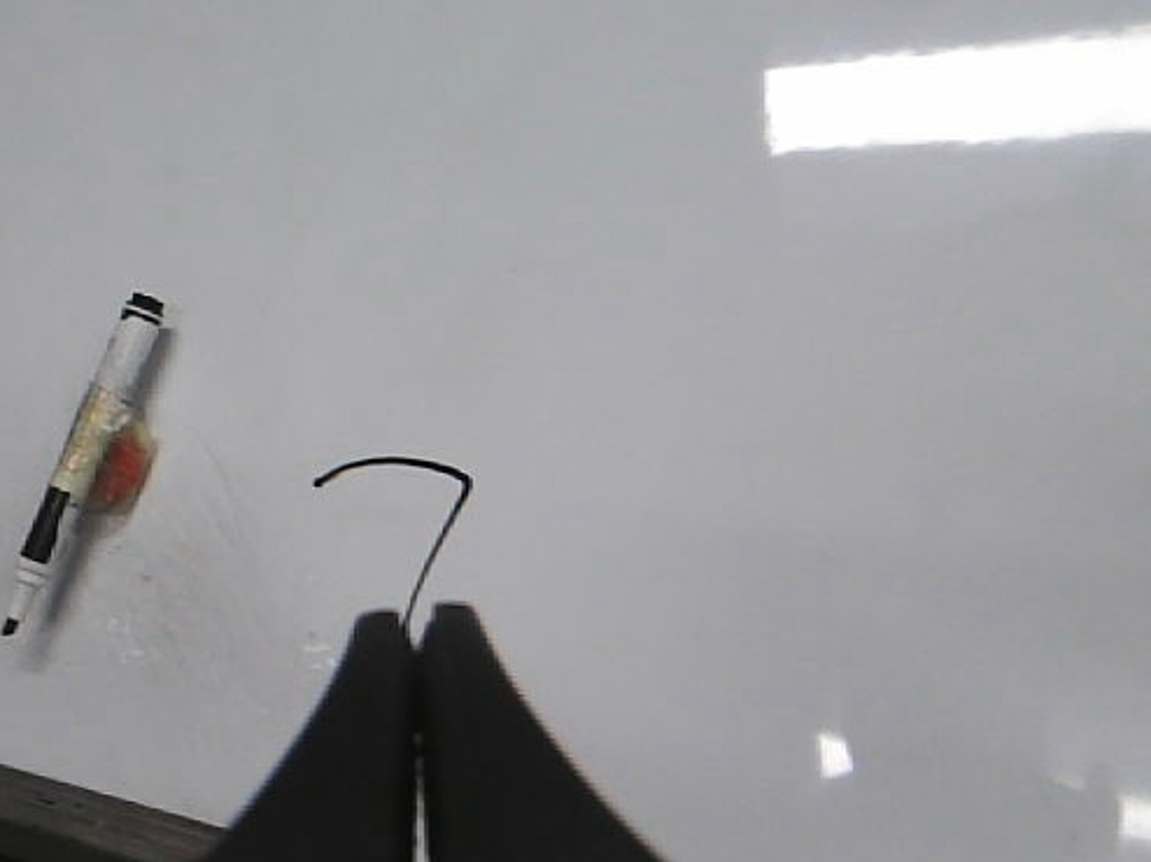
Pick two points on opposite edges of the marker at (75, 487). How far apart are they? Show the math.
Physical span ≈ 13.5 cm
Opposite edges: (11, 635), (156, 302)
Span in pixels = √((156 − 11)² + (635 − 302)²) = 363 px
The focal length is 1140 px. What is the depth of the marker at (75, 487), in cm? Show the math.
Depth = focal length × physical span / span in pixels = 1140 × 13.5 / 363 = 42.4 cm
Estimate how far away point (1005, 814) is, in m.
0.295
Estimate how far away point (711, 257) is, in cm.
36.5
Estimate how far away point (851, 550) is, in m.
0.325
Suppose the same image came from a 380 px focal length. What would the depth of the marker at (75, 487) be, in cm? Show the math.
Depth = focal length × physical span / span in pixels = 380 × 13.5 / 363 = 14.1 cm
